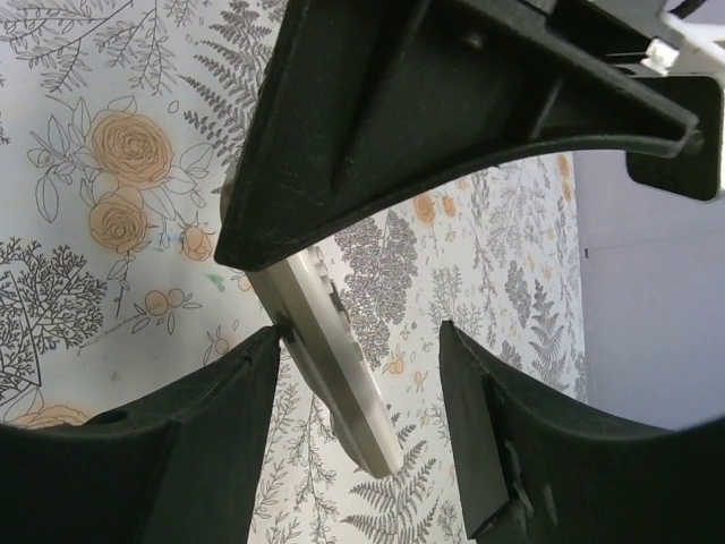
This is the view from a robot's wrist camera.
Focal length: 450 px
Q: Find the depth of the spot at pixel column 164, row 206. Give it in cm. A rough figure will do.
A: The camera is 23 centimeters from the spot at pixel column 164, row 206.
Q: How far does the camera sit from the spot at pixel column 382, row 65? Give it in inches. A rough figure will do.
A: I'd say 4 inches.
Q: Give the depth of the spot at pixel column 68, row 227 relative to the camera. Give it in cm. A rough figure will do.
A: It's 20 centimeters away.
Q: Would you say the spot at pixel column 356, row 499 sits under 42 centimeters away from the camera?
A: Yes.
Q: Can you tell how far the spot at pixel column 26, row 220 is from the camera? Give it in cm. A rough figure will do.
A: Close to 19 centimeters.
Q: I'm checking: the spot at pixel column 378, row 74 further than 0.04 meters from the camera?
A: Yes.
